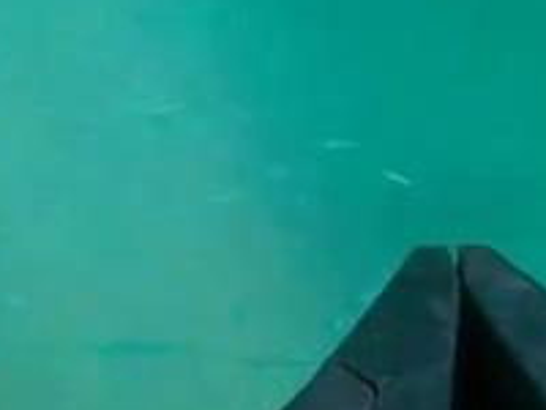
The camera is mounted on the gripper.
[request] As seen in the photo, which lies farther from the camera: the spot at pixel (353, 255) or the spot at pixel (28, 9)?
[reply] the spot at pixel (28, 9)
[request] Say the depth of the spot at pixel (203, 318). Write numbers in words.
[reply] fifteen centimetres
[request] Along the viewing direction, how far away is the spot at pixel (45, 304)? Write numbers in words.
[reply] fifteen centimetres
[request] How far would I have to move to get from the spot at pixel (45, 304) to the spot at pixel (328, 266) in a straight line? Write numbers in words.
[reply] five centimetres
[request] Distance of the spot at pixel (203, 318) relative to the spot at pixel (353, 255)? Write numbers in words.
[reply] three centimetres
